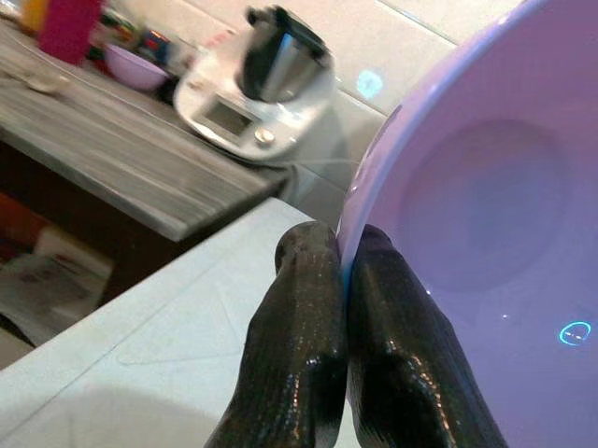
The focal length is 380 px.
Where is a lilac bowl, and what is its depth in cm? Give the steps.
Pixel: (135, 72)
Opposite edges: (125, 84), (139, 57)
Size in the image = √((139 - 125)² + (84 - 57)²) = 30 px
Physical size ≈ 7.4 cm
Distance from the camera = focal length · physical size / size in the image = 380 · 7.4 / 30 = 93.7 cm
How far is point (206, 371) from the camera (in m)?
0.236
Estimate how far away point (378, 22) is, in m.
0.918
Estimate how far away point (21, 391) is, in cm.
17.4
